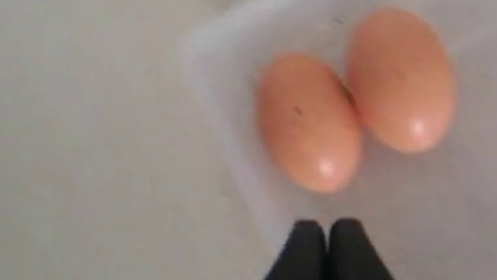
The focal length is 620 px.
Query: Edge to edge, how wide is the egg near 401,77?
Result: About 0.041 metres
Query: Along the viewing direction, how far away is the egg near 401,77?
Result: About 0.241 metres
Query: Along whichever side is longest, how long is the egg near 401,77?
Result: About 0.058 metres
